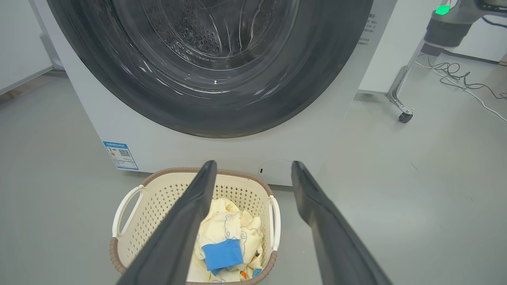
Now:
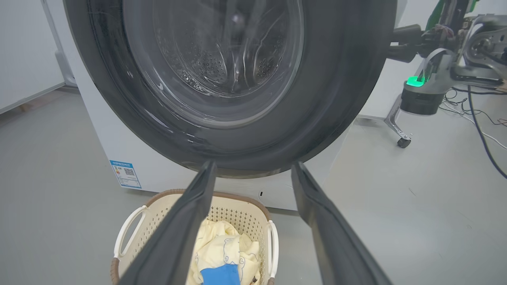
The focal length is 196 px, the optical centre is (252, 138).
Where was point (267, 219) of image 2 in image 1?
[268, 194]
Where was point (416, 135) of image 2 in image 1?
[419, 110]
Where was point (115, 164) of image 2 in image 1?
[109, 146]
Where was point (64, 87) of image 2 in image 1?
[53, 71]
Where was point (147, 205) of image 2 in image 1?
[144, 184]
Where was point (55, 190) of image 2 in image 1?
[51, 175]
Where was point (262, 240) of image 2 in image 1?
[263, 216]
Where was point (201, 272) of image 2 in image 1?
[202, 248]
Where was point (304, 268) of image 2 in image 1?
[306, 242]
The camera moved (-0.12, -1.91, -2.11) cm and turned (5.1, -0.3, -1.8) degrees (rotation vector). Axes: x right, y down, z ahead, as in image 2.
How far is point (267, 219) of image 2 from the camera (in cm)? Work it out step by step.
Same point in image 1: (268, 194)
Lens distortion: small
With the camera's turn undone = (268, 194) rotated by (-5.1, 0.3, 1.8) degrees = (267, 214)
Shift in y = 214 - 219 = -5 px, too small to triangulate
Depth ≈ 43.0 cm
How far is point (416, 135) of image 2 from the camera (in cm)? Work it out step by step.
Same point in image 1: (419, 110)
Lens distortion: small
With the camera's turn undone = (419, 110) rotated by (-5.1, 0.3, 1.8) degrees = (420, 133)
Shift in x = 420 - 416 = 4 px, too small to triangulate
Depth ≈ 113.9 cm
